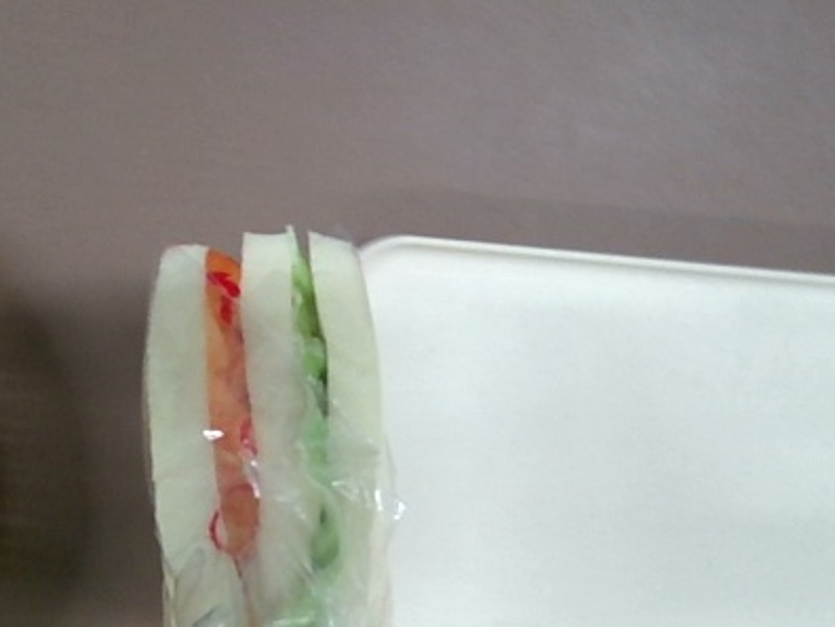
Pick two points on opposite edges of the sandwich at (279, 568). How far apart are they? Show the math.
Real size ≈ 3.7 cm
Edge pixels: (163, 577), (386, 560)
Size in pixels = √((386 - 163)² + (577 - 560)²) = 224 px
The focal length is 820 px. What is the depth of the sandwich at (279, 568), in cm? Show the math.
Depth = focal length · real size / size in pixels = 820 · 3.7 / 224 = 13.5 cm
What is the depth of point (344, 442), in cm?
14.2
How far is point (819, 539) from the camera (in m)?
0.386
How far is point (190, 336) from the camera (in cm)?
15.0
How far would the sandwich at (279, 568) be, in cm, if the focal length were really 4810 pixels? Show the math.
Depth = focal length · real size / size in pixels = 4810 · 3.7 / 224 = 79.5 cm
